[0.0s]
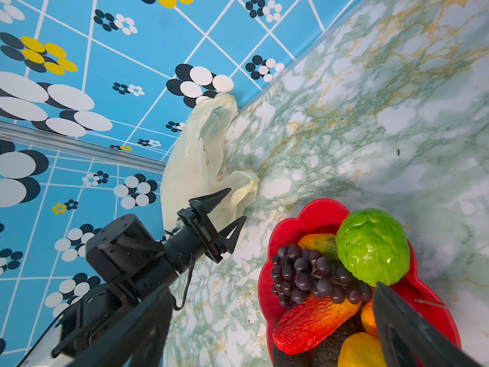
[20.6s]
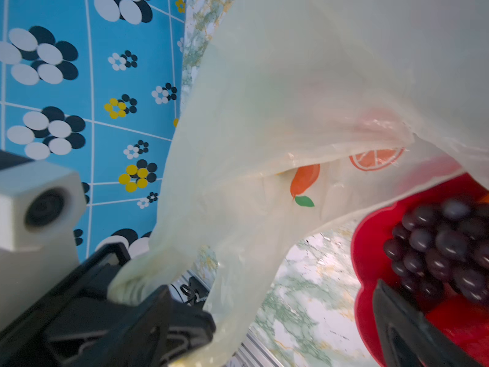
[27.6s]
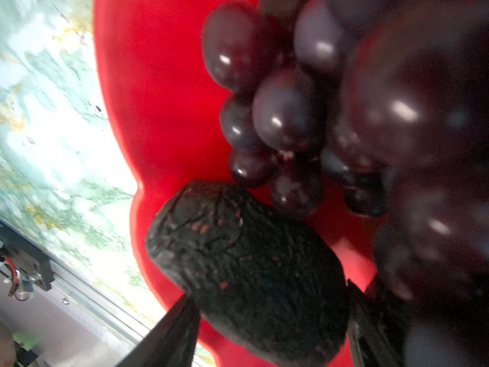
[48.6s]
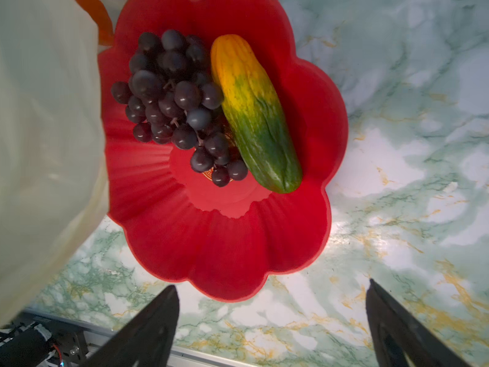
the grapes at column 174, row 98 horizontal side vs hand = left
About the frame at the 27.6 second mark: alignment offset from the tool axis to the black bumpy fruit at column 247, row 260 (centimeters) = left by 0.7, up by 3.4
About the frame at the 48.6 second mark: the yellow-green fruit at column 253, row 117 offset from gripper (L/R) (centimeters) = left by 1.1
